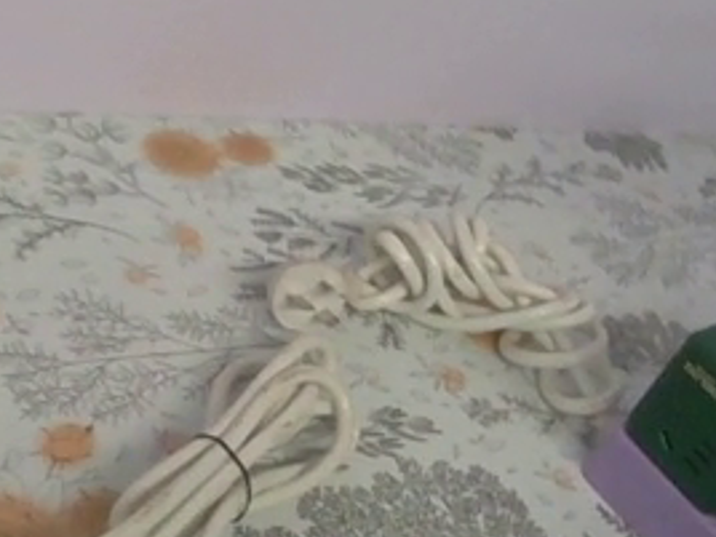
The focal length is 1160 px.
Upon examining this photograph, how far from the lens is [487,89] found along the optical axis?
2.311ft

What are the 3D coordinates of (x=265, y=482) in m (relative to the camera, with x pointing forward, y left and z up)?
(0.443, 0.036, -0.082)

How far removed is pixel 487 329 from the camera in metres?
0.557

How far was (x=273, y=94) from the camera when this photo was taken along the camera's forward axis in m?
0.647

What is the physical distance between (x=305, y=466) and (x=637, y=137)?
1.328 ft

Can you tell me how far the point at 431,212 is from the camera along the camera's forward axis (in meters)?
0.642

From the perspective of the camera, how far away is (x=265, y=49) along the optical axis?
620 mm

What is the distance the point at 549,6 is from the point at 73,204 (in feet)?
0.962

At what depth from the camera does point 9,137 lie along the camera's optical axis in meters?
0.569

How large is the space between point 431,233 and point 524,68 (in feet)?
0.620

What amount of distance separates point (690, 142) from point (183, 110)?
347 millimetres

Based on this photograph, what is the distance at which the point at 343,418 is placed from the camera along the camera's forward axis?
470 mm

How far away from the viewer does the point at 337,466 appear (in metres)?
0.461

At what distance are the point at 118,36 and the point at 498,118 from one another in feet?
0.822

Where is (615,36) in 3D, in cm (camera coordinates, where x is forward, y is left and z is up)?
(71.3, -14.4, 13.3)

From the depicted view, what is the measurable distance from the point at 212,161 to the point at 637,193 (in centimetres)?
26.7

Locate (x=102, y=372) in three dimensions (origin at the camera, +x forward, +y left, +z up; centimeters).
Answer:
(47.5, 10.7, -4.3)

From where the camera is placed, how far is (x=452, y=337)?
0.569 metres
